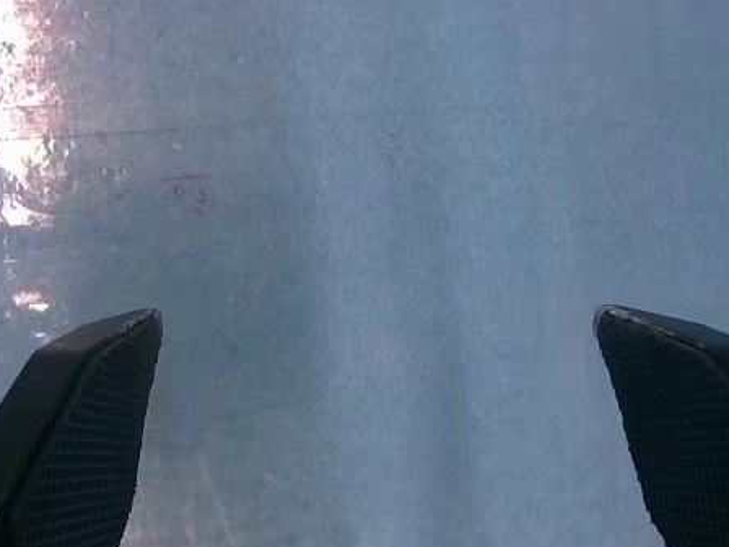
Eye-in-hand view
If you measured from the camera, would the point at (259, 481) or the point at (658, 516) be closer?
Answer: the point at (658, 516)
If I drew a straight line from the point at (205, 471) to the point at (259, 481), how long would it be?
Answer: 0.016 metres
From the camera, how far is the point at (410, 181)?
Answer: 0.202 metres
